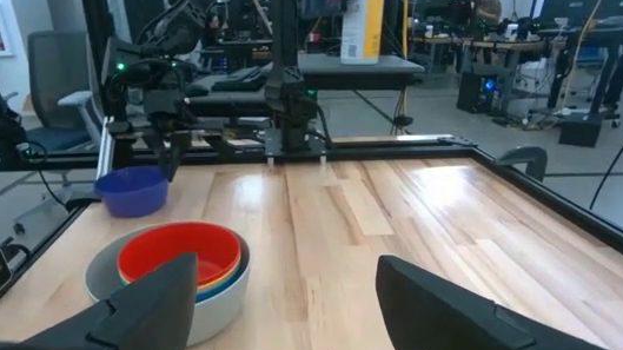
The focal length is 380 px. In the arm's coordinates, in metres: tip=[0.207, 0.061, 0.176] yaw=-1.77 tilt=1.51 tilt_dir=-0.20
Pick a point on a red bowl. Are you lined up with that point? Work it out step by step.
Red bowl: pixel (205, 239)
Where the gripper would land, going straight down: below the image
Gap right in the image ≈ -0.073 m
Gap up in the image ≈ 0.270 m
Image right, in the arm's axes = (cos(yaw), sin(yaw)) = (cos(-1.77), sin(-1.77)) = (-0.198, -0.980)
Image up, in the arm's axes = (-sin(yaw), cos(yaw)) = (0.980, -0.198)
Move = gap right × image right + gap up × image up = -0.073 × (-0.198, -0.980) + 0.270 × (0.980, -0.198) = (0.279, 0.018) m
Target = tip + move = (0.207, 0.061) + (0.279, 0.018) = (0.486, 0.079) m
Distance to move = √(0.279² + 0.018²) = 0.280 m
Lined up (within 0.02 m)? 0.280 ≥ 0.02, so no
